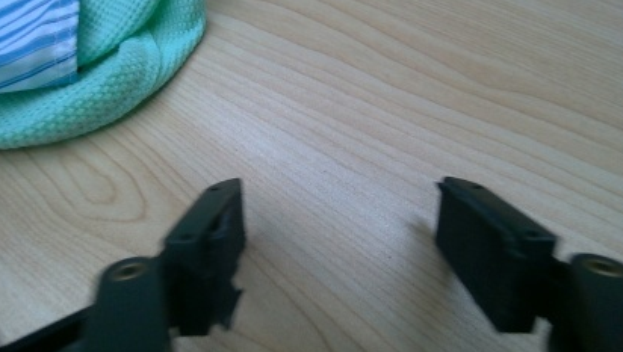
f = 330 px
The estimated depth of point (570,198) from the camera is 4.5 inches.
From where the picture was taken, point (285,292) is about 3.9 inches away.
The camera sees point (216,41) at a depth of 6.0 inches.
Looking at point (8,195) and point (204,301), the camera sits closer to point (204,301).
The depth at point (498,243) is 2.6 inches.
